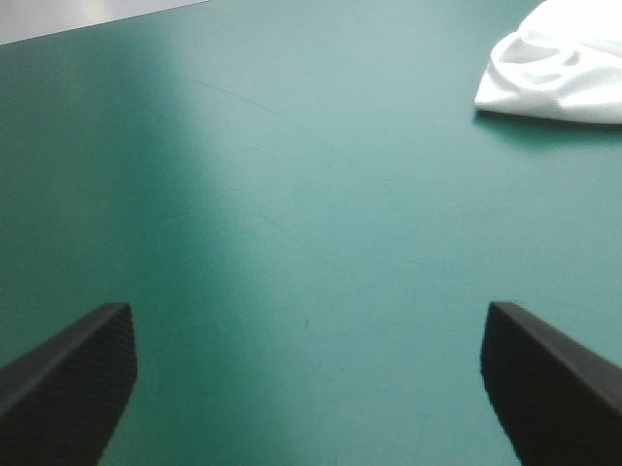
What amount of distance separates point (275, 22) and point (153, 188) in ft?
0.952

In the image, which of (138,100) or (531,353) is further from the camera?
(138,100)

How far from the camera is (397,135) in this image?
36.7 centimetres

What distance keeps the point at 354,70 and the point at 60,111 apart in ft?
0.904

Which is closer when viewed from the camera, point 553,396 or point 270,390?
point 553,396

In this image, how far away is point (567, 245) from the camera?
274 mm

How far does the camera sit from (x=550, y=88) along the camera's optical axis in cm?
37.0

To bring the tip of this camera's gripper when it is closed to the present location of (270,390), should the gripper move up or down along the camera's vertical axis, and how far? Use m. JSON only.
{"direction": "down", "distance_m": 0.055}

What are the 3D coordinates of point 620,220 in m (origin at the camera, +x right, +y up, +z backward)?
(0.182, -0.007, -0.282)

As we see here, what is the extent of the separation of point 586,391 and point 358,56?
1.405ft

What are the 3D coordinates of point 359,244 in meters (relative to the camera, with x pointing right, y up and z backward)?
(0.032, -0.021, -0.291)

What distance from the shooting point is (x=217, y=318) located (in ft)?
0.863

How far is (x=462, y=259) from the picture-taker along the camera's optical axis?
274 millimetres

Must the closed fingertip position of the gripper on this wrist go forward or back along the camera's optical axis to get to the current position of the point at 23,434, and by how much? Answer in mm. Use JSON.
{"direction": "back", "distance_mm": 43}

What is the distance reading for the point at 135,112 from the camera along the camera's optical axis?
17.17 inches

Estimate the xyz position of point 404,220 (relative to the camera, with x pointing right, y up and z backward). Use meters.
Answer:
(0.061, -0.007, -0.301)

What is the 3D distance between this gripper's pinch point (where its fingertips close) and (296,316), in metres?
0.141

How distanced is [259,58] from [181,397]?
35.4 centimetres

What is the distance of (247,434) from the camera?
216 millimetres

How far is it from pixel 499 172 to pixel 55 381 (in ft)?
0.983

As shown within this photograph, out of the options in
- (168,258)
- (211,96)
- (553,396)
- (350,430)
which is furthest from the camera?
(211,96)

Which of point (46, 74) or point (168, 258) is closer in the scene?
point (168, 258)

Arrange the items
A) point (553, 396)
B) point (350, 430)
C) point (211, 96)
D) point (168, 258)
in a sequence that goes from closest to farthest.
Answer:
1. point (553, 396)
2. point (350, 430)
3. point (168, 258)
4. point (211, 96)

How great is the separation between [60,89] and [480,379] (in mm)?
460

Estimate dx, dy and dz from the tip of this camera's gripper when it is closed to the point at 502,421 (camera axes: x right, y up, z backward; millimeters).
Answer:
(43, -17, 10)

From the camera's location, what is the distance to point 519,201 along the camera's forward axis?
0.302 meters

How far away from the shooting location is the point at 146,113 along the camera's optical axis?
1.419ft
